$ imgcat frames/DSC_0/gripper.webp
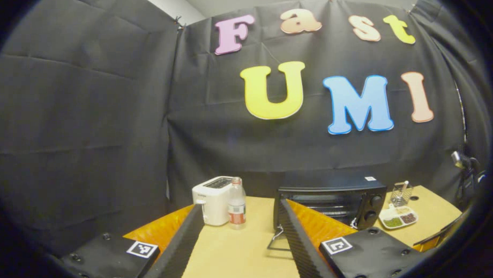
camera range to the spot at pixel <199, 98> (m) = 1.01
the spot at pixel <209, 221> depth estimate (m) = 0.60
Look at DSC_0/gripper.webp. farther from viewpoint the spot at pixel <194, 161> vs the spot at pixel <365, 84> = spot at pixel <194, 161>
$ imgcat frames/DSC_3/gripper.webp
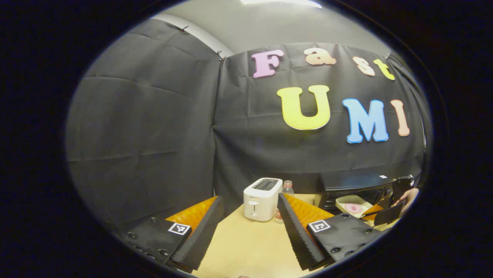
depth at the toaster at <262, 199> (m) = 0.44
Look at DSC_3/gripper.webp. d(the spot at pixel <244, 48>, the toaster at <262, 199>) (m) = 3.06
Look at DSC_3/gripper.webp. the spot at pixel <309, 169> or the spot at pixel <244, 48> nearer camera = spot at pixel <309, 169>
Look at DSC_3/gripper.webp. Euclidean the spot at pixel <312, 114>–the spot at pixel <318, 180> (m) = 0.47
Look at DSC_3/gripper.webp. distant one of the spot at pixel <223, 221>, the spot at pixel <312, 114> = spot at pixel <312, 114>
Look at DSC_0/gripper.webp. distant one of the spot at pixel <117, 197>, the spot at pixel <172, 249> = spot at pixel <117, 197>
